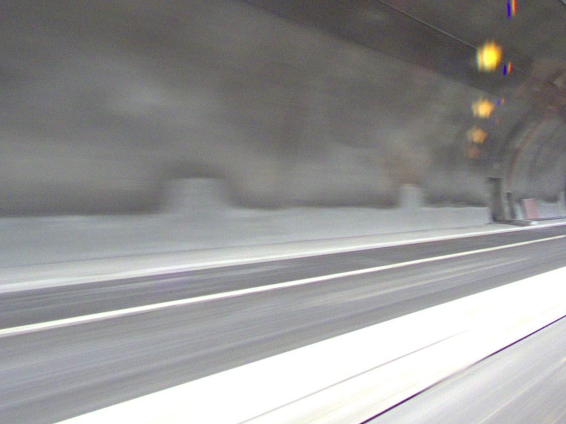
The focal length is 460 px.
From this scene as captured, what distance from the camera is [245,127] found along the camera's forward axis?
465 inches

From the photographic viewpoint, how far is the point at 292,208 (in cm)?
1328

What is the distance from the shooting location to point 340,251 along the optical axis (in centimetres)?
1193

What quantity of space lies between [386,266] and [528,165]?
20422 millimetres

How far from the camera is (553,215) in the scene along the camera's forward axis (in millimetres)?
29159

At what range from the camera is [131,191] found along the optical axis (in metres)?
9.80

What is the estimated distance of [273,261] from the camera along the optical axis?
1006 centimetres

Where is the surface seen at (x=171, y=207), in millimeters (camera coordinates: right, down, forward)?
(-2582, -97, 10473)

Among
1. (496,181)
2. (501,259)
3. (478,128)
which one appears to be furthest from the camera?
(496,181)

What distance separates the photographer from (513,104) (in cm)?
2063

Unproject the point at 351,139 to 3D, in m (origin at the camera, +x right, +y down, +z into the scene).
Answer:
(2.19, -2.24, 14.92)

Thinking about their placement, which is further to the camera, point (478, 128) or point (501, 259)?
point (478, 128)

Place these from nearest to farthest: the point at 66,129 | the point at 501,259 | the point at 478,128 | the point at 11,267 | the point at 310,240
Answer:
the point at 11,267 → the point at 66,129 → the point at 501,259 → the point at 310,240 → the point at 478,128

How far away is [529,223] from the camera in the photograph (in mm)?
22970

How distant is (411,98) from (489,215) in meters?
9.55

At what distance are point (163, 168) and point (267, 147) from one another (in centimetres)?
325

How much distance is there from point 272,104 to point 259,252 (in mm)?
3853

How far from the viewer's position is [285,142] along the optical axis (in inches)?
508

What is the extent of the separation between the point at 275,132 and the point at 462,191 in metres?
11.8

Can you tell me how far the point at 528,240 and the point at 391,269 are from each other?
8.71 m

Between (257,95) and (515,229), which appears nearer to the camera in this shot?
(257,95)

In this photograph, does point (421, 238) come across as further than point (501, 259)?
Yes

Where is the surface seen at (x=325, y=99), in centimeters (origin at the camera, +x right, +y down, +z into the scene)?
(120, -311, 1325)
